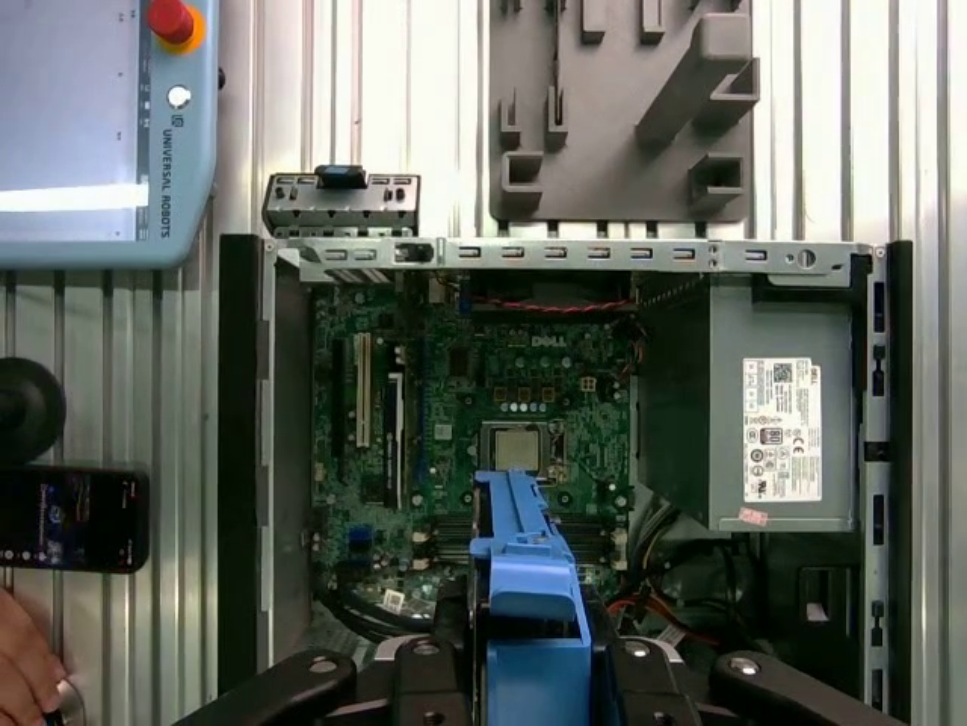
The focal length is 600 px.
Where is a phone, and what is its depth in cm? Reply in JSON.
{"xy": [82, 521], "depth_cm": 46.0}
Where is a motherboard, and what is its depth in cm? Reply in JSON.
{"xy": [434, 392], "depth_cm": 45.8}
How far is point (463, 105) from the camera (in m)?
0.478
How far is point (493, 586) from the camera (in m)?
0.119
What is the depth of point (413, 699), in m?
0.092
